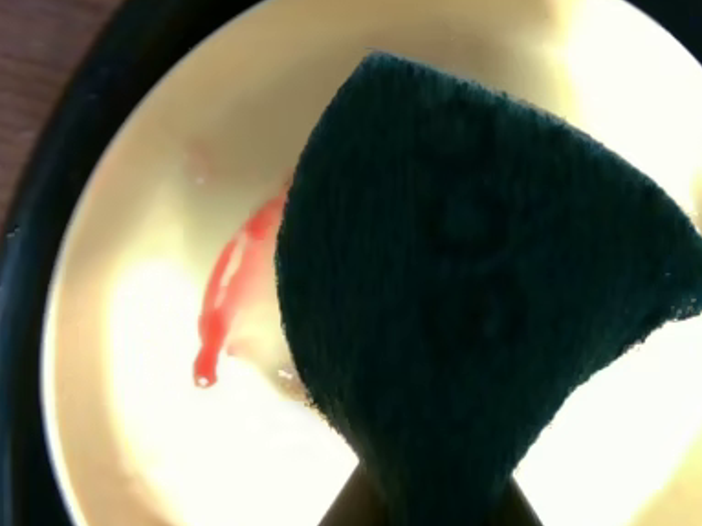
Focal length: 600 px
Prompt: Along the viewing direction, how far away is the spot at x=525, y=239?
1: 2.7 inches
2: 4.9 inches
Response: 1

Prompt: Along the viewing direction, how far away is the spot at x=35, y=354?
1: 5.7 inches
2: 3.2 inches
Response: 1

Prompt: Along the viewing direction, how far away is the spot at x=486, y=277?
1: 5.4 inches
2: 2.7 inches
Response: 2

